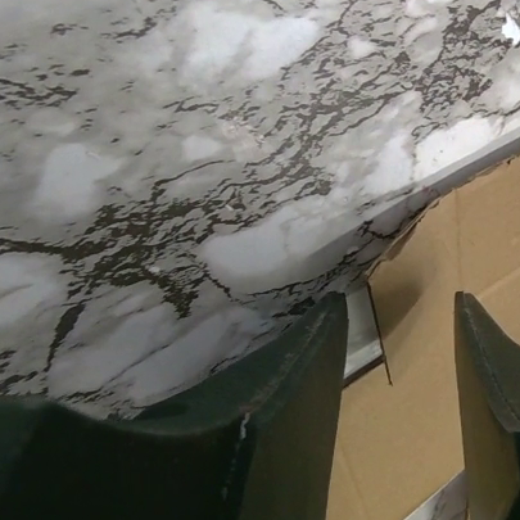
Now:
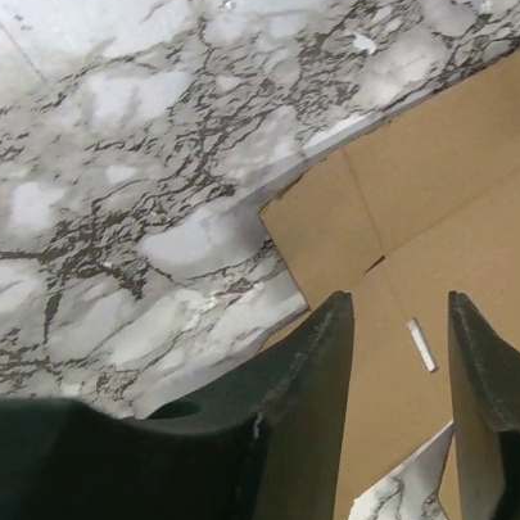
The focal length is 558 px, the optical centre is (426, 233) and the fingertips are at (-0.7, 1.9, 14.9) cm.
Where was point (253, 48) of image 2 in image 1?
[401, 8]
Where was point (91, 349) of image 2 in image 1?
[107, 380]
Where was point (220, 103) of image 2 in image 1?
[344, 73]
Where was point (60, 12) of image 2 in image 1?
out of view
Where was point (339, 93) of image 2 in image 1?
[471, 86]
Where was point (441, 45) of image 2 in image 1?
out of view
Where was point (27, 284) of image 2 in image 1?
[39, 289]
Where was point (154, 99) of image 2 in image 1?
[269, 52]
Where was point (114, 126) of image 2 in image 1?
[210, 81]
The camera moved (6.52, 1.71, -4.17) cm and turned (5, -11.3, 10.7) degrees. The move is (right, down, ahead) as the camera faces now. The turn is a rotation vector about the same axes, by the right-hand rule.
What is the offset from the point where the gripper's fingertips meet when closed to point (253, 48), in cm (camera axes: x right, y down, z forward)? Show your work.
In image 1: (401, 8)
Lens distortion: small
Corrected for the turn = (401, 8) rotated by (-5, 11.3, -10.7) degrees = (474, 60)
Shift in x = 474 - 253 = 221 px
Pixels from centre = 474 - 426 = 48 px
Depth = (focal length × move right - pixels from centre × move ahead) / shift = (558 × 6.52 - 48 × (-4.17)) / 221 = (3638.16 - (-200.16)) / 221 = 3838.32 / 221 = 17.4 cm
Right of the camera = (x - centre x) × depth / focal length = (253 - 426) × 17.4 / 558 = -5.4 cm
Down from the camera = (y - centre y) × depth / focal length = (48 - 233) × 17.4 / 558 = -5.8 cm
Offset = (right, down, depth) - fingertips = (-5.4, -5.8, 17.4) - (-0.7, 1.9, 14.9) = (-4.7, -7.7, 2.5) cm
Between the fingers? no
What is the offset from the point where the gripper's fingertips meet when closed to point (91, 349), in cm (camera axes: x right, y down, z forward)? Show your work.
In image 1: (107, 380)
Lens distortion: small
Corrected for the turn = (107, 380) rotated by (-5, 11.3, -10.7) degrees = (267, 463)
Shift in x = 267 - 91 = 176 px
Pixels from centre = 267 - 426 = -159 px
Depth = (focal length × move right - pixels from centre × move ahead) / shift = (558 × 6.52 - (-159) × (-4.17)) / 176 = (3638.16 - 663.03) / 176 = 2975.13 / 176 = 16.9 cm
Right of the camera = (x - centre x) × depth / focal length = (91 - 426) × 16.9 / 558 = -10.1 cm
Down from the camera = (y - centre y) × depth / focal length = (349 - 233) × 16.9 / 558 = 3.5 cm
Offset = (right, down, depth) - fingertips = (-10.1, 3.5, 16.9) - (-0.7, 1.9, 14.9) = (-9.4, 1.6, 2.0) cm
Between the fingers? no
